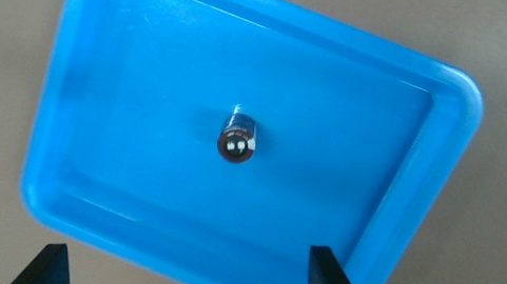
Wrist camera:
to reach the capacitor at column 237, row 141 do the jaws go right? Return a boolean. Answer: true
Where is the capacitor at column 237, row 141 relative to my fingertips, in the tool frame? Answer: right by 2.8 cm, up by 2.8 cm and forward by 15.6 cm
